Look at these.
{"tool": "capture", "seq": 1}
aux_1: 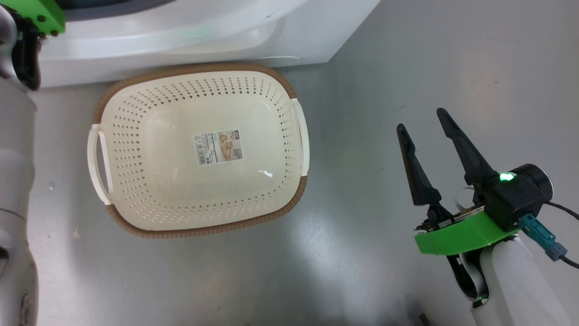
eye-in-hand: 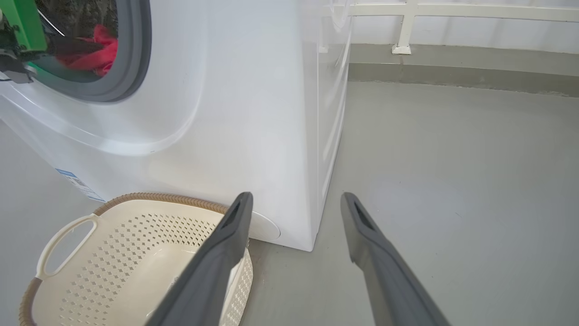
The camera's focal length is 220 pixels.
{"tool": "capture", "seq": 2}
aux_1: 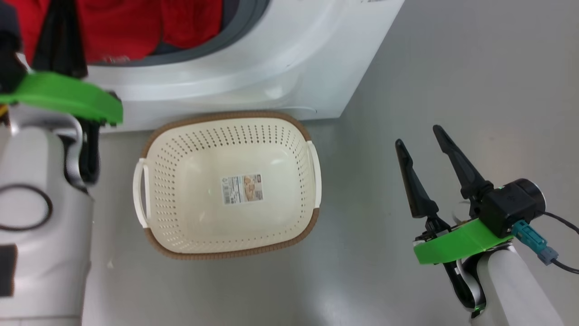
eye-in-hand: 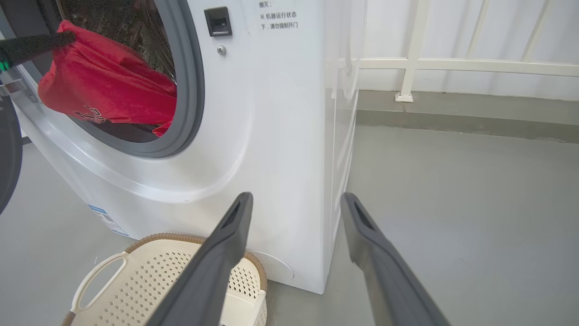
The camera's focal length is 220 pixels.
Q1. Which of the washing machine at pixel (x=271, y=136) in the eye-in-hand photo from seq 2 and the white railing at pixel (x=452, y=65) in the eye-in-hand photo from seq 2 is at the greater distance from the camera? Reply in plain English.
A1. It's the white railing.

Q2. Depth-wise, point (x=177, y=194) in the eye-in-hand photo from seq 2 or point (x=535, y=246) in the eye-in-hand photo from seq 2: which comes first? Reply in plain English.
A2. Should be point (x=177, y=194) in the eye-in-hand photo from seq 2.

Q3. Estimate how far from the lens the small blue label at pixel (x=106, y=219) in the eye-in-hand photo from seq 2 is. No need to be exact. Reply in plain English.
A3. Roughly 572 millimeters.

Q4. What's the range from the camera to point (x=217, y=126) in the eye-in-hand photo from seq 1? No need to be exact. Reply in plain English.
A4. About 244 millimeters.

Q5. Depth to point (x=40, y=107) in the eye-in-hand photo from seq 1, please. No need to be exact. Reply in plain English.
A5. Looks like 349 millimeters.

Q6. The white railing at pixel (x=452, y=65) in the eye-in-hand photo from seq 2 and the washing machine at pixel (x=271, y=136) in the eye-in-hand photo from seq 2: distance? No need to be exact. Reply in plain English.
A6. roughly 1047 millimeters

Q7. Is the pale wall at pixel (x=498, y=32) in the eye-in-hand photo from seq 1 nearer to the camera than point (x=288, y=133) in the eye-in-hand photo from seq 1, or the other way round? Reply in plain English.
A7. Should be point (x=288, y=133) in the eye-in-hand photo from seq 1.

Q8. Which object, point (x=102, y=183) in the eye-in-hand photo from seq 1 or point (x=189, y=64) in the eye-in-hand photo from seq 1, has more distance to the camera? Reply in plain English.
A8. That would be point (x=102, y=183) in the eye-in-hand photo from seq 1.

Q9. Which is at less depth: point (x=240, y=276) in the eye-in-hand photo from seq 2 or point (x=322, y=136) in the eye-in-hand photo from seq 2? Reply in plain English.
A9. Point (x=322, y=136) in the eye-in-hand photo from seq 2 is closer to the camera.

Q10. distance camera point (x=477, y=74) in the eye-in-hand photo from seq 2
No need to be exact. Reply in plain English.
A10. Its depth is about 971 millimeters.

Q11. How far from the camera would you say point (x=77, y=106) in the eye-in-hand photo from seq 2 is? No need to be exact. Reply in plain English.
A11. That's 284 millimeters.

